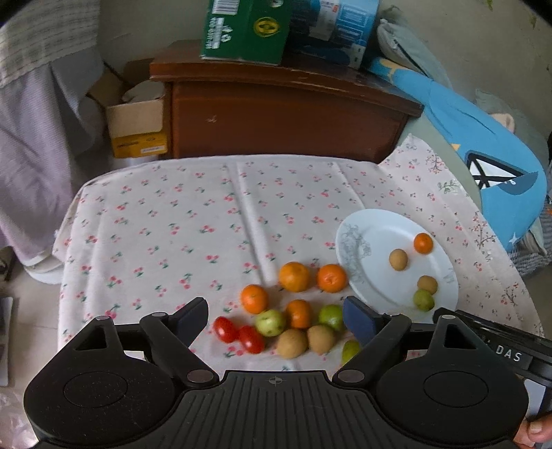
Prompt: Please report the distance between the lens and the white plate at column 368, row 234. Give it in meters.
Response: About 0.363 meters from the camera.

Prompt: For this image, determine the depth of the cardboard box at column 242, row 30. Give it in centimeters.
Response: Estimated at 26.3 centimeters.

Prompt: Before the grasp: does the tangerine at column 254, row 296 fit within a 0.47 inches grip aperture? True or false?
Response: False.

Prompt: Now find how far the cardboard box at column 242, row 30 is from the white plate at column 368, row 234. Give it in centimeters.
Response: It comes to 34.6 centimeters.

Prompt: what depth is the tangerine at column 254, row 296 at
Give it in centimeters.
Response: Maybe 24.2 centimeters.

